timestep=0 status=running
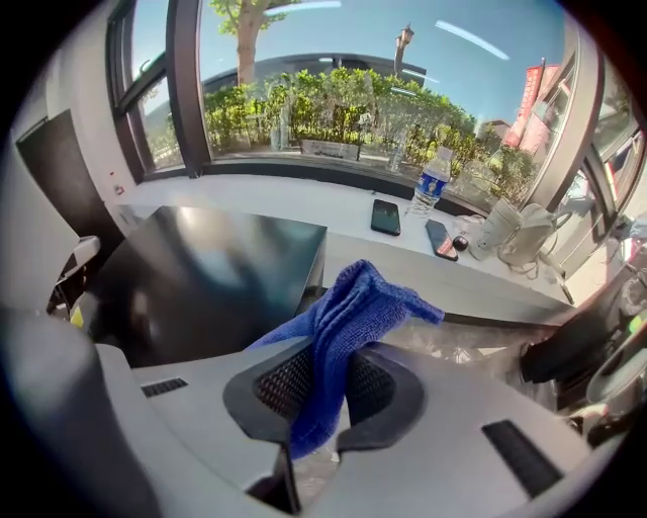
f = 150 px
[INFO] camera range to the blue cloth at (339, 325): 3.5 in
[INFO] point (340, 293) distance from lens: 4.0 in
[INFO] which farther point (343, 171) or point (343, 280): Point (343, 171)
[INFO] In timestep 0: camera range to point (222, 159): 24.1 in
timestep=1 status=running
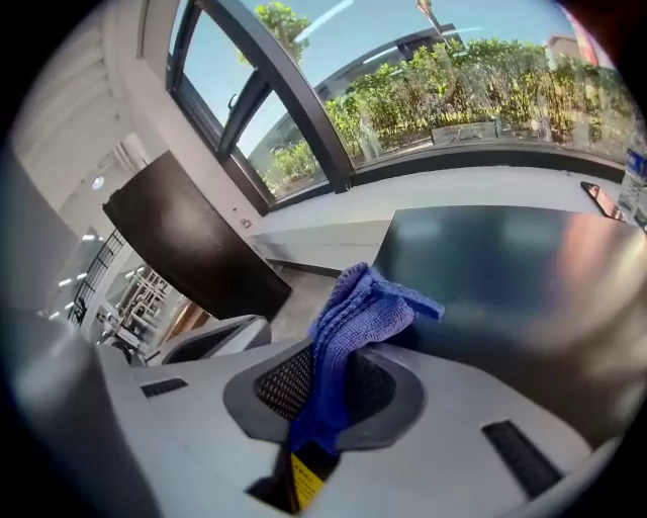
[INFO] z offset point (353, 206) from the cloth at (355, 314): 17.7 in
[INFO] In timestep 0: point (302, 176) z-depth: 22.6 in
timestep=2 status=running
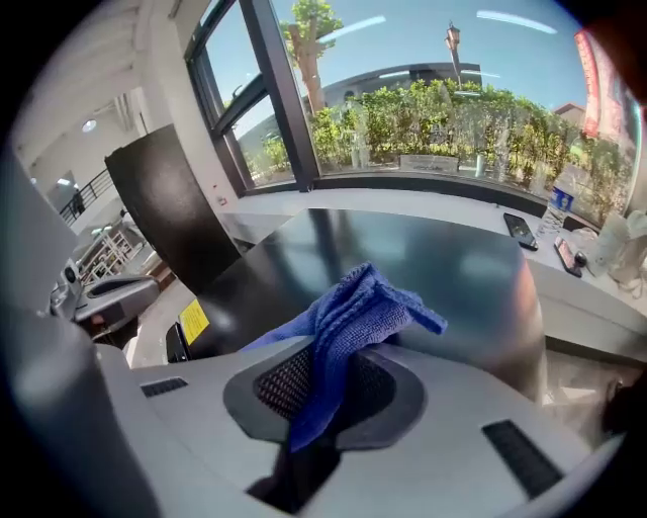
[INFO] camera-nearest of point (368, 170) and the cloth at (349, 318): The cloth at (349, 318)
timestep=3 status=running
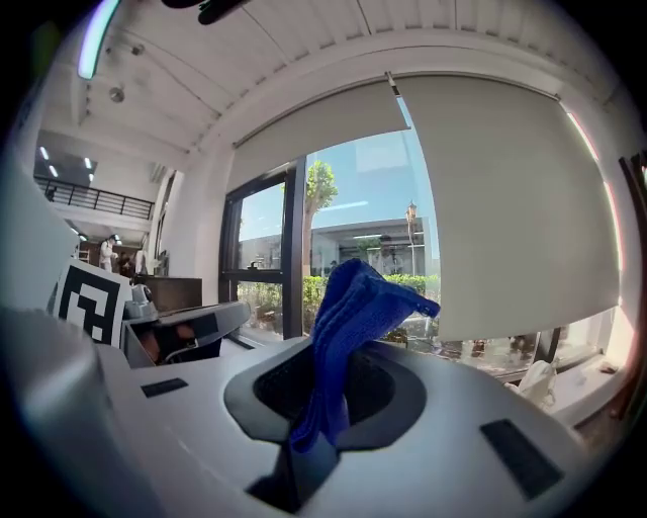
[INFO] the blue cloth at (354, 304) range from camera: 3.5 in
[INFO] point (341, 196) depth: 40.3 in
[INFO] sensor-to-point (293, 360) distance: 2.9 in
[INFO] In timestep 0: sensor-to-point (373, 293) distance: 3.7 in
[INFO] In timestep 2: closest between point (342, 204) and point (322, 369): Point (322, 369)
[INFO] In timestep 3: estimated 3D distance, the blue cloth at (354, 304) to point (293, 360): 1.9 in
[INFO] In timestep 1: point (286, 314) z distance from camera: 36.9 in
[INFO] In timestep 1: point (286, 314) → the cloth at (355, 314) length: 37.4 in
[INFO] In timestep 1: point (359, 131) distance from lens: 21.2 in
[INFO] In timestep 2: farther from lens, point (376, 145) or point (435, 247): Point (376, 145)
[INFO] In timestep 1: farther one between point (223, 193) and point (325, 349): Point (223, 193)
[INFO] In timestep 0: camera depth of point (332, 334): 3.5 in
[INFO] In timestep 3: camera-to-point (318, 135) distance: 36.9 in
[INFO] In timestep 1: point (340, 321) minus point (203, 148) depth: -31.2 in
